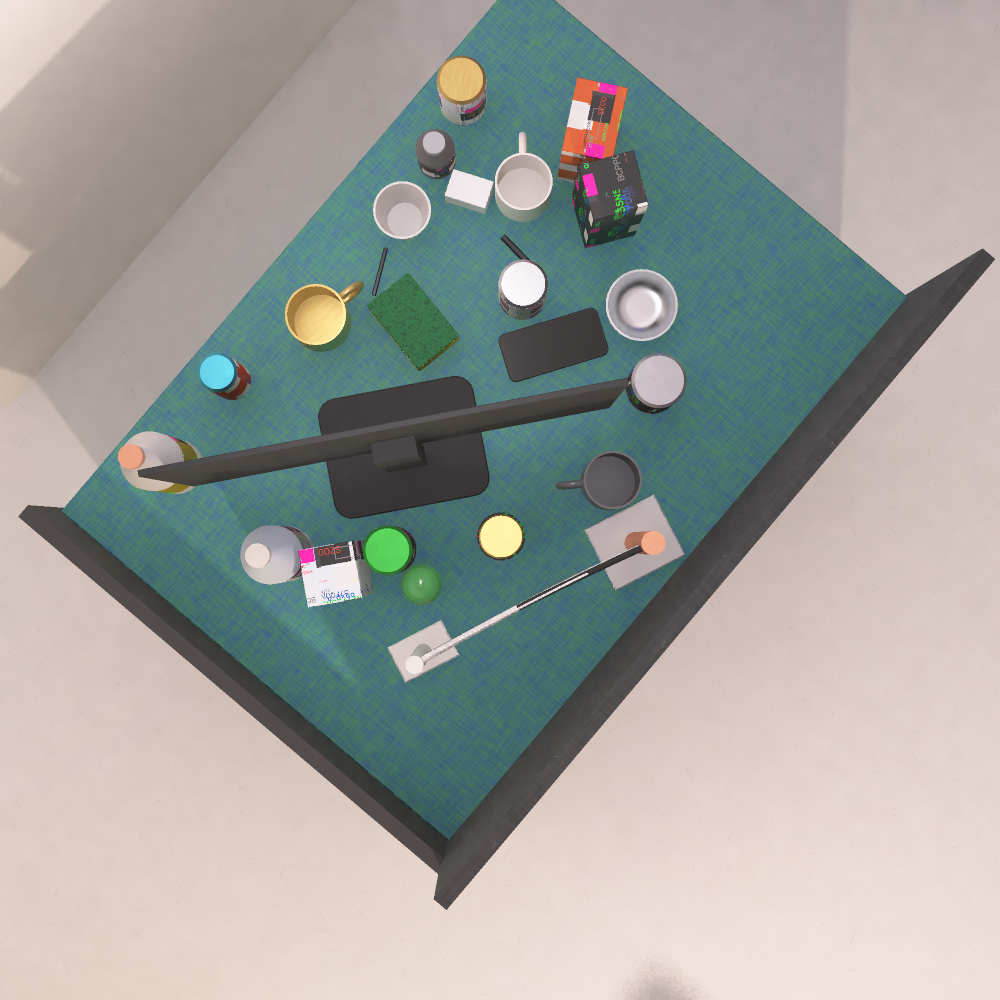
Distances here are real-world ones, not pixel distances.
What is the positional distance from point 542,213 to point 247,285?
795 mm

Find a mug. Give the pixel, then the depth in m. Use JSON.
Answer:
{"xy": [523, 185], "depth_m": 2.395}

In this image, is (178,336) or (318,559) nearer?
(318,559)

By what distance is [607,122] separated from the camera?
7.291ft

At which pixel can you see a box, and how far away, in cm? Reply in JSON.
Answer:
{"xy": [609, 199], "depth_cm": 217.9}

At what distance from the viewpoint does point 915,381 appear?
118.42 inches

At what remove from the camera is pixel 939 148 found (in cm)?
301.8

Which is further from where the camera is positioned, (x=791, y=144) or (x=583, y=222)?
(x=791, y=144)

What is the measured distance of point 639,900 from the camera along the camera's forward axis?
298.6 centimetres

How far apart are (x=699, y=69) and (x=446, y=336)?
3.130 ft

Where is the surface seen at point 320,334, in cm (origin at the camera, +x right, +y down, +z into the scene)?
(-25.1, -23.1, 239.0)

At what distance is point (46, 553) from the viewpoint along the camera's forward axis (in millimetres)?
3000

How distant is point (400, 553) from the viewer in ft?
7.432

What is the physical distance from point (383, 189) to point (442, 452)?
368 mm

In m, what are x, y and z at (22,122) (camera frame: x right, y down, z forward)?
(-0.608, -0.481, 2.182)

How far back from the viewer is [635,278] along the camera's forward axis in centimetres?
238.2

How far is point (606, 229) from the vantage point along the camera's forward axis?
2.284 metres

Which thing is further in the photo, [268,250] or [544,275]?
[268,250]

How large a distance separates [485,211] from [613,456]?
385 mm
